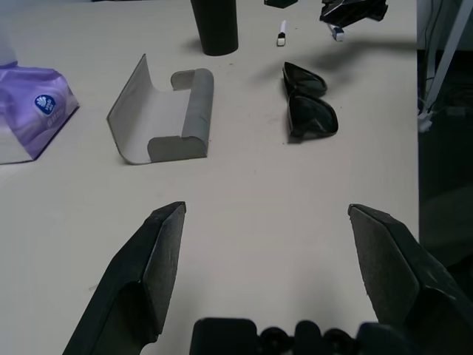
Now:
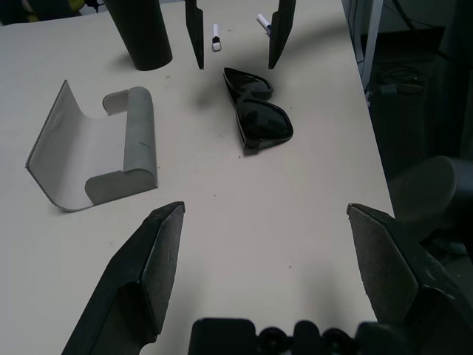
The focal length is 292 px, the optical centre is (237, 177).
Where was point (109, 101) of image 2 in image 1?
[177, 78]
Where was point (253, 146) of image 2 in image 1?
[298, 135]
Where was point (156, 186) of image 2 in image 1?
[206, 156]
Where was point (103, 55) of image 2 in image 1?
[176, 37]
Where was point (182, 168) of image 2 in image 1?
[230, 144]
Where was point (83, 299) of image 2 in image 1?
[133, 232]
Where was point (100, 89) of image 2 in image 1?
[171, 66]
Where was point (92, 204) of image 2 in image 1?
[151, 161]
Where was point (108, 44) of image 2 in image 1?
[182, 28]
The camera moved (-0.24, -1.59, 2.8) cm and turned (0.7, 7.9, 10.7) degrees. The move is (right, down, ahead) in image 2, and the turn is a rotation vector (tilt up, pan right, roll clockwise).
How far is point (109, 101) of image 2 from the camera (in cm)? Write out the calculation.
Match in image 1: (177, 78)
Lens distortion: small
Without the rotation = (177, 78) rotated by (-0.7, -7.9, -10.7) degrees = (116, 95)
Parallax in x = 116 - 109 = 7 px, too small to triangulate
Depth ≈ 33.4 cm
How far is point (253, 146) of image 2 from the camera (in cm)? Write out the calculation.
Match in image 1: (298, 135)
Lens distortion: small
Without the rotation = (298, 135) rotated by (-0.7, -7.9, -10.7) degrees = (249, 133)
Parallax in y = 133 - 146 = -13 px
Pixels from centre = 133 - 177 = -44 px
Depth = (focal length × move down - pixels from centre × move ahead) / parallax = (292 × (-1.59) - (-44) × 2.8) / (-13) = (-464.28 - (-123.2)) / (-13) = -341.08 / (-13) = 26.2 cm
